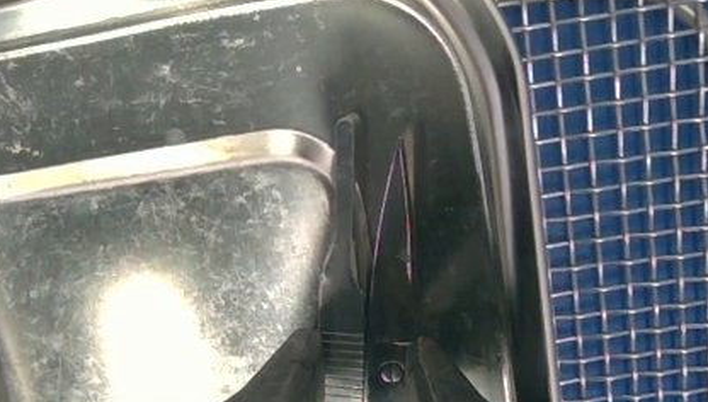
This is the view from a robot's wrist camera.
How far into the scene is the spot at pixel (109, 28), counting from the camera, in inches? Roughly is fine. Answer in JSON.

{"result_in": 5}

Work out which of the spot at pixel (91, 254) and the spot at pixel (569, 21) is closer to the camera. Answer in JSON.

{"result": "spot at pixel (569, 21)"}

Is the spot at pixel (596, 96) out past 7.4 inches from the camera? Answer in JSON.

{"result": false}

